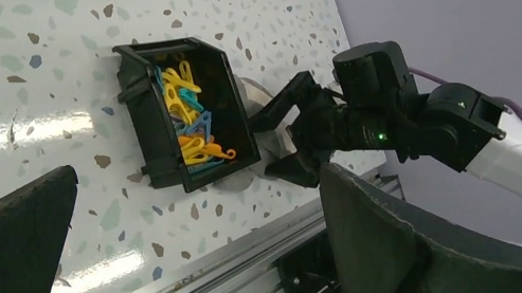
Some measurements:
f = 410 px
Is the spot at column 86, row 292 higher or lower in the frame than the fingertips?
lower
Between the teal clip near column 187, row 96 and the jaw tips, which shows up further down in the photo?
the jaw tips
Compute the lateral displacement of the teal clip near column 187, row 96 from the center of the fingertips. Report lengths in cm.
3.2 left
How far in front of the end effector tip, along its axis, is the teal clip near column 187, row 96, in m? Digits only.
0.265
